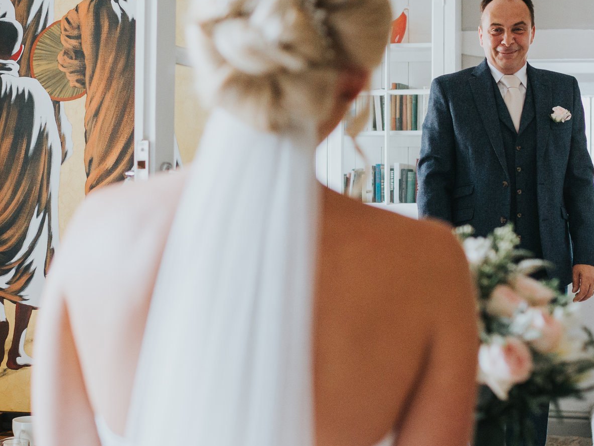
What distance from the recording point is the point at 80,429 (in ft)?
3.30

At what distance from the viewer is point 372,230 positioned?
87cm

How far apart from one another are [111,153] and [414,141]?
2.33 metres

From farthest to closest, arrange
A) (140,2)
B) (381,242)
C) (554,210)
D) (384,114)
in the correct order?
(384,114), (554,210), (140,2), (381,242)

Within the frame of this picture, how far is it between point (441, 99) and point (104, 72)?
111 cm

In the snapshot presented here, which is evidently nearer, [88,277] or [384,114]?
[88,277]

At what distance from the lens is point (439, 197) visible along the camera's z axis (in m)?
2.83

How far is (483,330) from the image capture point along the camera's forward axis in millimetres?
1106

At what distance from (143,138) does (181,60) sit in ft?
0.89

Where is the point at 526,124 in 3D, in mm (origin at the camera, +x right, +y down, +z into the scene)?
(726, -310, 2815)

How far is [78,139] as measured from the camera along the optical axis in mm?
3012

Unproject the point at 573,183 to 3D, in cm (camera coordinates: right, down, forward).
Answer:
(88, -13, 285)

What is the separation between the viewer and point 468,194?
2.81 metres

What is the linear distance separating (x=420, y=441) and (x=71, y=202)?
2330 millimetres

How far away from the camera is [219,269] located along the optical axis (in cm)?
89

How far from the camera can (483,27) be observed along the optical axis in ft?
9.39

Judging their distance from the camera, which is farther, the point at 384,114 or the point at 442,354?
the point at 384,114

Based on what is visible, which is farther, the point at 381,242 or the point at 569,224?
the point at 569,224

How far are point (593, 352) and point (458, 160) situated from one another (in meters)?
1.78

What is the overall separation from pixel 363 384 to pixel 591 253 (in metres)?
2.15

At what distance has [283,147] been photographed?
35.6 inches

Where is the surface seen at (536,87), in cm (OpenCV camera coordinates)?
(76, -43, 282)

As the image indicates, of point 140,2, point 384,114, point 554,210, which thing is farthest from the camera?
point 384,114
